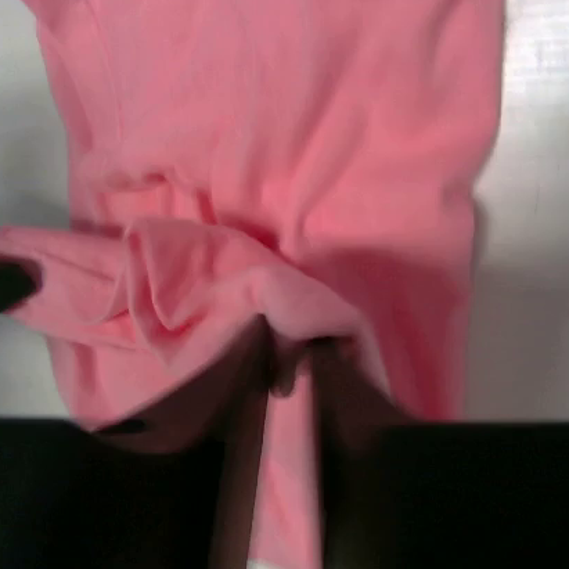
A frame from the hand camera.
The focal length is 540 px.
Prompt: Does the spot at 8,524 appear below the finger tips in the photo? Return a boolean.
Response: True.

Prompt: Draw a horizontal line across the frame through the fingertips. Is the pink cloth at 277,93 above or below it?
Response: Above.

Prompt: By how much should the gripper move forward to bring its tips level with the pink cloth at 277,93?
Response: About 8.4 centimetres.

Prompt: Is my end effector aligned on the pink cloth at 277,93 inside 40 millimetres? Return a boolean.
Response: True

